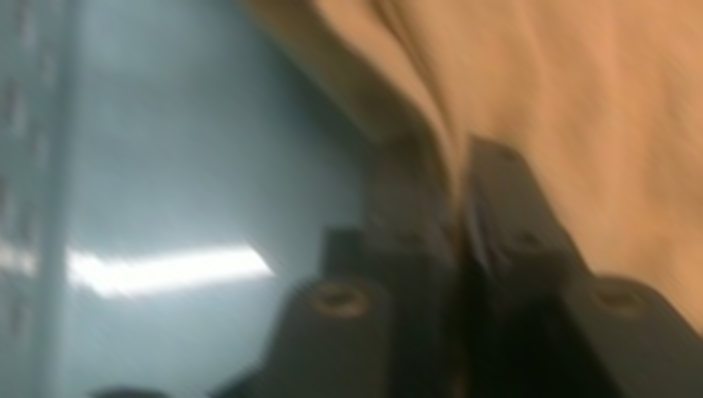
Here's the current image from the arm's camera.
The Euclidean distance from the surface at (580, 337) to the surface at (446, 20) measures 5.8 centimeters.
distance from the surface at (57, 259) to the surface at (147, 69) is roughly 4.5 centimeters
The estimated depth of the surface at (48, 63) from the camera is 12.8 centimeters.
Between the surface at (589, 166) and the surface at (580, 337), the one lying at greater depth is the surface at (589, 166).
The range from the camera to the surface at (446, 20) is 10.6 centimeters.
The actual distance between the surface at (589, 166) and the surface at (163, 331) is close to 8.8 centimeters.
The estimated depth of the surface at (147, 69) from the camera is 14.9 centimeters.
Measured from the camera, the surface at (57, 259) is 13.4 centimeters away.
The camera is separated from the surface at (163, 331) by 13.7 centimeters.
